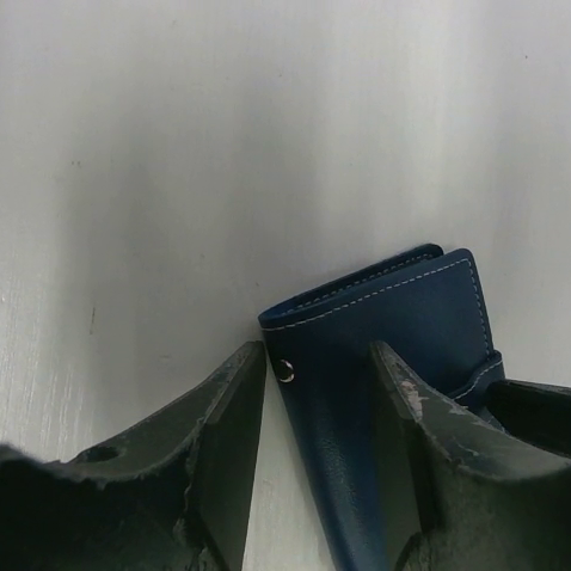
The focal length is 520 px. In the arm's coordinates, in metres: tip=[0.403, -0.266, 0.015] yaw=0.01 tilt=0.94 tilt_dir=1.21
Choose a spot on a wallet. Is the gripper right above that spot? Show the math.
Wallet: at (406, 304)
Spot straight below the gripper: (311, 352)
Error right in the picture ≈ 0.033 m
Error up in the picture ≈ 0.014 m
Picture right, in the arm's axes = (cos(yaw), sin(yaw)) = (cos(0.01), sin(0.01)) = (1.000, 0.010)
Picture up, in the arm's axes = (-sin(yaw), cos(yaw)) = (-0.010, 1.000)
Move = error right × picture right + error up × picture up = 0.033 × (1.000, 0.010) + 0.014 × (-0.010, 1.000) = (0.033, 0.014) m
Goal = tip + move = (0.403, -0.266) + (0.033, 0.014) = (0.436, -0.252) m
Distance to move = √(0.033² + 0.014²) = 0.036 m
Lined up (within 0.02 m)? 0.036 ≥ 0.02, so no
